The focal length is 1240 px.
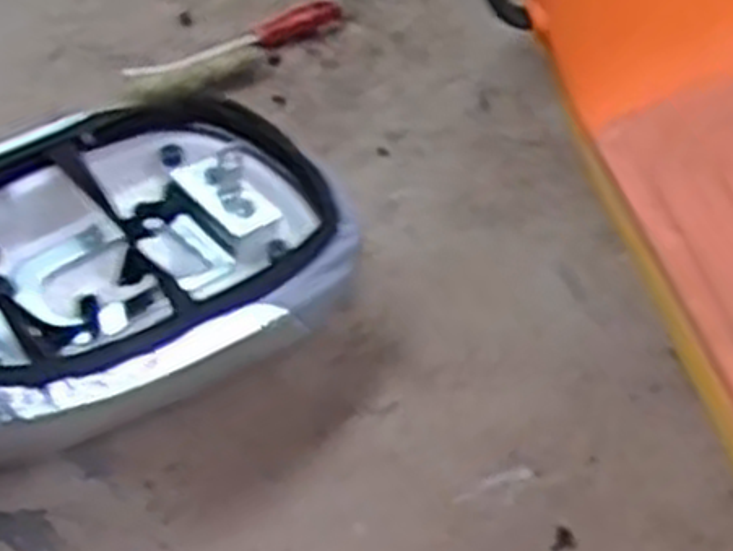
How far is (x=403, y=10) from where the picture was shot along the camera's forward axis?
1.237m

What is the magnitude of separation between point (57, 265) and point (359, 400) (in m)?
0.243

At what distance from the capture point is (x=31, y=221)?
94.0cm

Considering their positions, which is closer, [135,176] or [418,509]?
[418,509]

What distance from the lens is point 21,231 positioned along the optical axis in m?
0.941

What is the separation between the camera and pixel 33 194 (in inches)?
36.99

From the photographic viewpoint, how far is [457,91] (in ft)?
3.898

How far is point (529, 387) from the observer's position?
3.209 feet

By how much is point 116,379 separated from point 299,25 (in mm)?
479

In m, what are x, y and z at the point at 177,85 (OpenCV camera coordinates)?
(-0.166, -0.168, 1.132)

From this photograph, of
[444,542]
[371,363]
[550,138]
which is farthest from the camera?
[550,138]

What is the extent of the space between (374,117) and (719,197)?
41.9 cm

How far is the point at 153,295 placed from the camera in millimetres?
918

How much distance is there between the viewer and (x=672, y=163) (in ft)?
2.679

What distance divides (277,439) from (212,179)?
0.201m

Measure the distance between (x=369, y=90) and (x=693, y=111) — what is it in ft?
1.314

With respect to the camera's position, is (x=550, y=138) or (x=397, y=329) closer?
(x=397, y=329)

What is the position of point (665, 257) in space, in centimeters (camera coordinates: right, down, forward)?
(19.6, -1.2, 80.3)

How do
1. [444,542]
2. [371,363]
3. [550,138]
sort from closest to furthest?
[444,542], [371,363], [550,138]

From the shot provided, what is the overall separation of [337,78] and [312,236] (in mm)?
273

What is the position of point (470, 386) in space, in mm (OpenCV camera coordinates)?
(83, 88, 981)

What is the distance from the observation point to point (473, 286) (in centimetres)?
104.7

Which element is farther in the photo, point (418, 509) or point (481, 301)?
point (481, 301)
